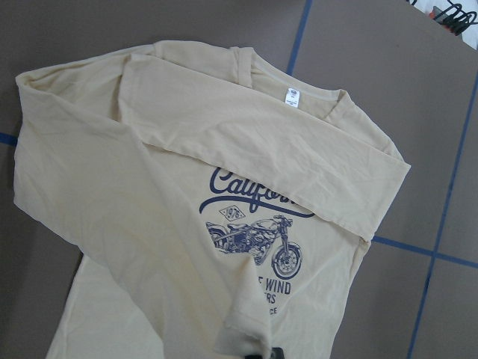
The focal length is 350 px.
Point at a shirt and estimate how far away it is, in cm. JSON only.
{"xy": [150, 225], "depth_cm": 27.3}
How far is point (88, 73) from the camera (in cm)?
38.7
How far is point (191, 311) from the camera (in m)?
0.23
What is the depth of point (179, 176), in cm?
43.5
